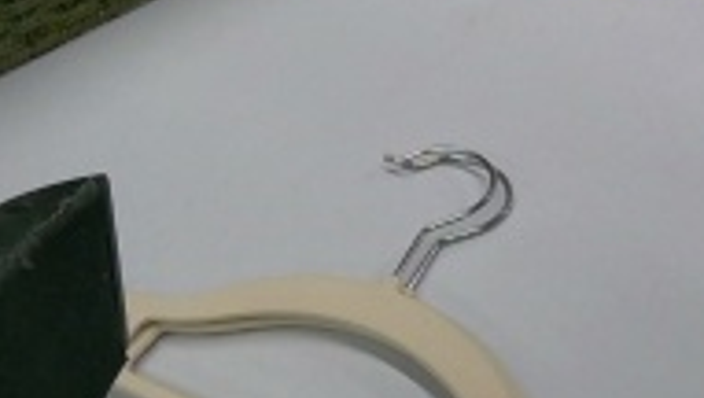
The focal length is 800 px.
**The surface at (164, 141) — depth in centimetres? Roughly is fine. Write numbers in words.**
Thirty-eight centimetres

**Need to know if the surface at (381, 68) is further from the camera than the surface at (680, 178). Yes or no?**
Yes

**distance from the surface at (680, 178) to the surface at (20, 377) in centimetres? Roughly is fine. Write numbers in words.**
Twenty-nine centimetres

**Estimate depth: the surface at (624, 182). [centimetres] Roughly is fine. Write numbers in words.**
Thirty-two centimetres

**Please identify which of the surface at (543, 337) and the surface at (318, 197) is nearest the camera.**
The surface at (543, 337)

